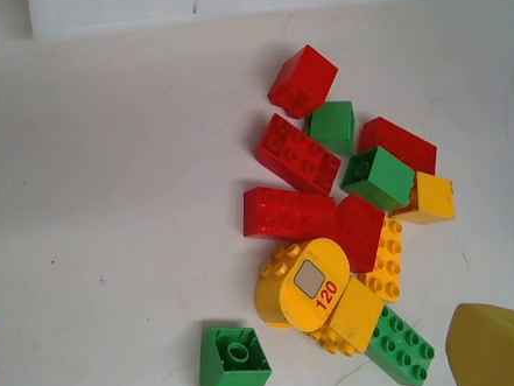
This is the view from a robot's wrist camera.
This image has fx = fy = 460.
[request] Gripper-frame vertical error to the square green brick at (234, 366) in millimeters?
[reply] down 148
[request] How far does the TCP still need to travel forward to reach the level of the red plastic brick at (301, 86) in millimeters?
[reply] 248
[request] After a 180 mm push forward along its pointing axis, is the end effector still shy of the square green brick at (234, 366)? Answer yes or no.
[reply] No.
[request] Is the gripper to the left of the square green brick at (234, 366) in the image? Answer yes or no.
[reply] Yes.
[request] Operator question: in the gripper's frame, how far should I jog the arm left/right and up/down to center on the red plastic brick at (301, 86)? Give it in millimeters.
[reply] right 61 and down 23
